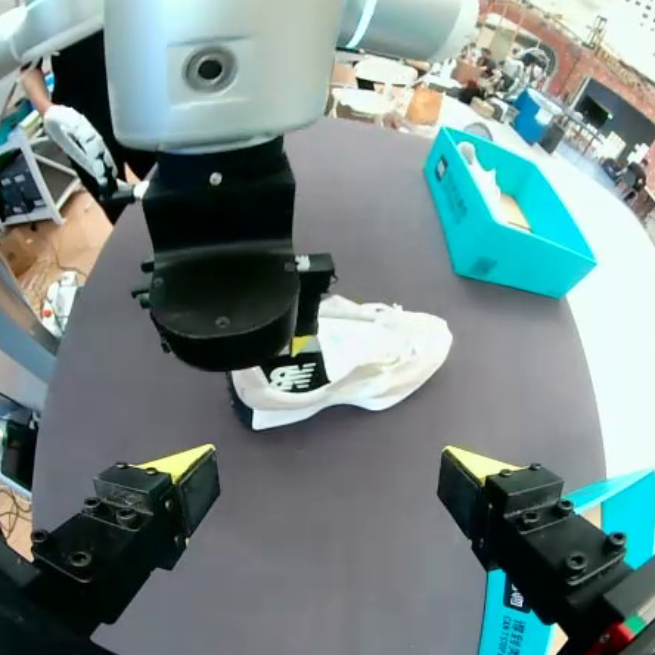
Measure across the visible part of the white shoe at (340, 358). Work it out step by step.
Actual span ≈ 12.2 cm
Edges: (330, 297), (347, 402)
Span in the image = √((347 − 330)² + (402 − 297)²) = 106 px
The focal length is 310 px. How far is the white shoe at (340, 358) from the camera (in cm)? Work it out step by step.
Distance = focal length × actual span / span in the image = 310 × 12.2 / 106 = 35.7 cm
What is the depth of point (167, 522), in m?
0.07
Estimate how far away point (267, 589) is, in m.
0.27
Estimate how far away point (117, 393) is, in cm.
33.7
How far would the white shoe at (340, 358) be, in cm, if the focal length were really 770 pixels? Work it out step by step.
Distance = focal length × actual span / span in the image = 770 × 12.2 / 106 = 88.6 cm
